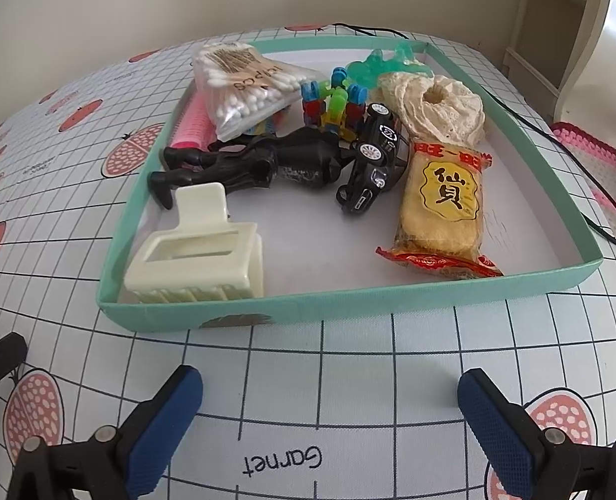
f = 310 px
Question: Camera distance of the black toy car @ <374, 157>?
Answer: 128 millimetres.

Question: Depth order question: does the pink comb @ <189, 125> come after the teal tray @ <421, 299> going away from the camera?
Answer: Yes.

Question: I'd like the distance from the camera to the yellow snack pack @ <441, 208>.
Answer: 119 millimetres.

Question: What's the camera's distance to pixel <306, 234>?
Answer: 149 millimetres.

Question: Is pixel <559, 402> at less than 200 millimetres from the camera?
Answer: Yes.

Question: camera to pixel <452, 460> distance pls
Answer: 86 millimetres.

